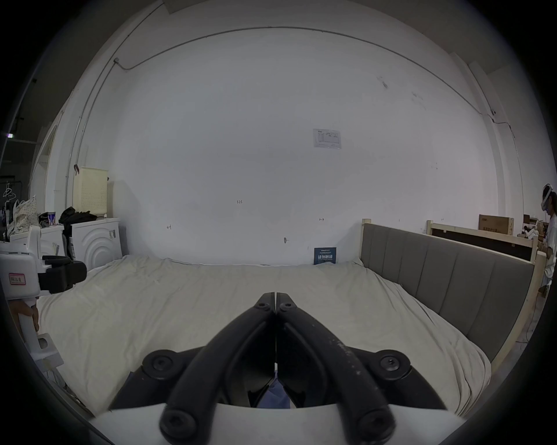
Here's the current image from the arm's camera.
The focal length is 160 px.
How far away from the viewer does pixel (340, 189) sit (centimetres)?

That's 119.4 cm.

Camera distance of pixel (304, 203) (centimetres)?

About 120.2 cm from the camera.

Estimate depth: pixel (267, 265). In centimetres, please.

It's about 120.6 cm away.

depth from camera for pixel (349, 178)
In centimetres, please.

Approximately 118.6 cm.

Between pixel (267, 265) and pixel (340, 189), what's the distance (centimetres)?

I'd say 80.1 cm.

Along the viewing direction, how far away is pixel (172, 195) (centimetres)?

Around 119.0 cm.

